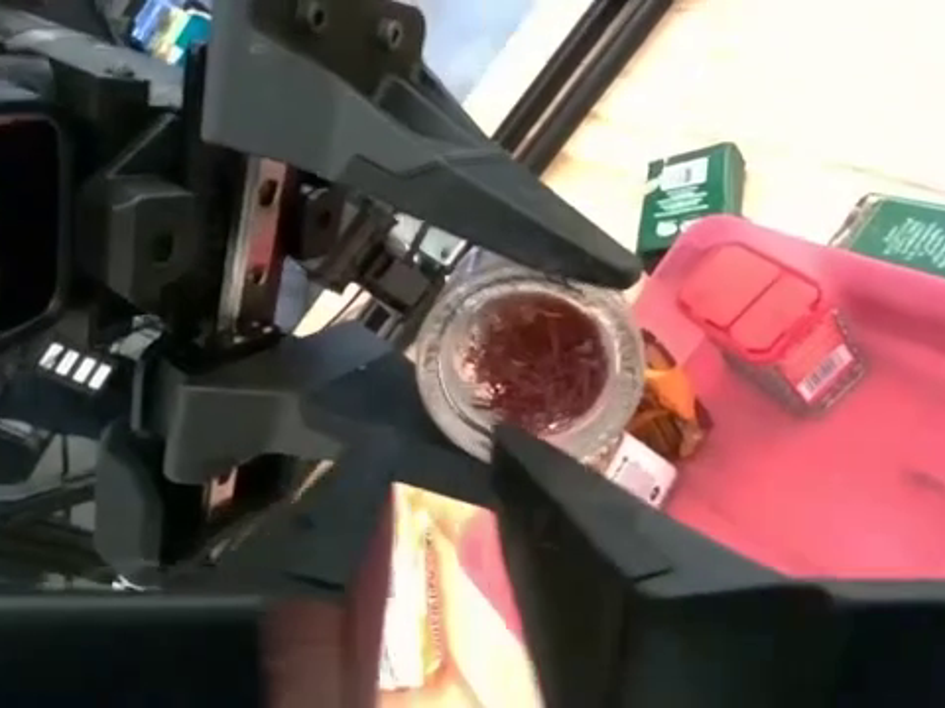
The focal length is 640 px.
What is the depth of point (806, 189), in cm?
39.8
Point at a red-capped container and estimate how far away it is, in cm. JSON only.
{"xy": [760, 307], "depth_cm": 30.3}
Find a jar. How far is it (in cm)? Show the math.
Pixel: (528, 337)
Opposite edges: (416, 359), (642, 363)
Span in the image = √((642 - 416)² + (363 - 359)²) = 226 px
Real span ≈ 4.0 cm
Distance = focal length · real span / span in the image = 640 · 4.0 / 226 = 11.3 cm
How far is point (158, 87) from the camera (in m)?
0.128
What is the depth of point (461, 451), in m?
0.124
